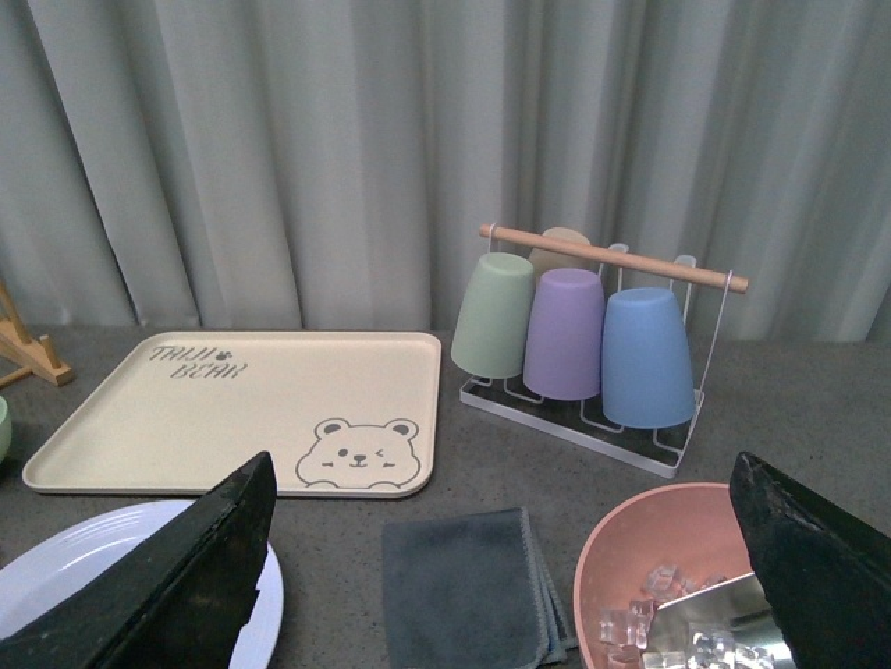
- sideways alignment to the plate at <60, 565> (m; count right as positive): -0.29
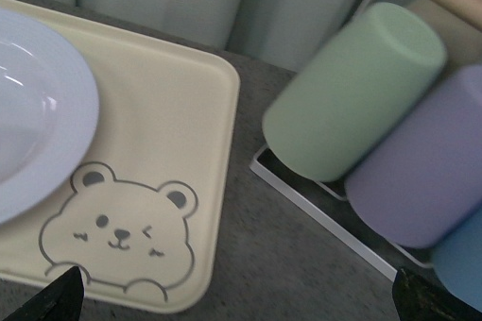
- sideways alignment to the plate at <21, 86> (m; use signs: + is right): -0.17
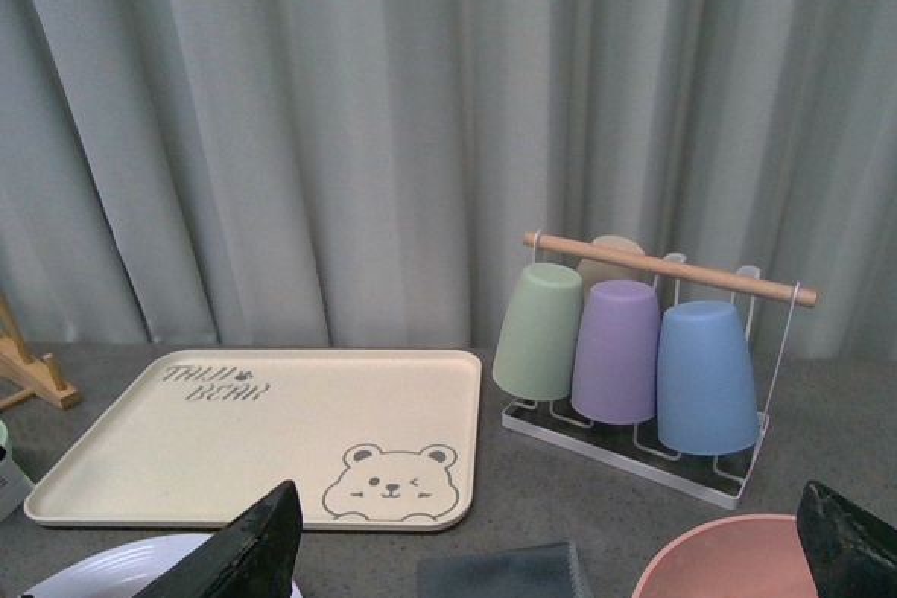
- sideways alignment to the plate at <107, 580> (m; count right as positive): -0.28
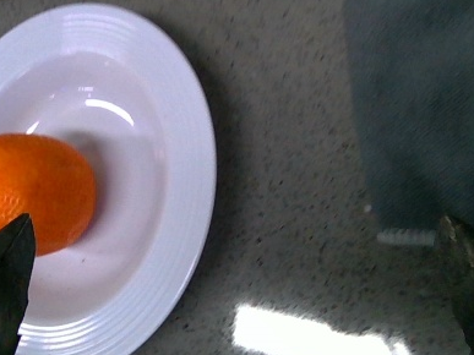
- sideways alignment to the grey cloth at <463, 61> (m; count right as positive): 0.12
